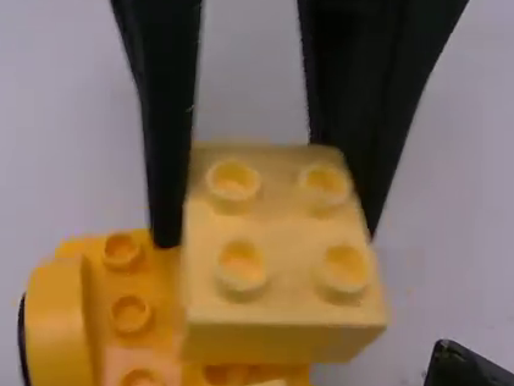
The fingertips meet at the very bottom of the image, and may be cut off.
Operator: How far is the square pale-yellow plastic block near 282,286 laterally from where the fingertips are?
Robot: 0.013 m to the right.
Operator: Estimate the straight-line distance from the gripper tips to the curved yellow block near 60,359.
Robot: About 0.028 m.
Operator: please estimate depth for the square pale-yellow plastic block near 282,286
Robot: About 0.075 m.
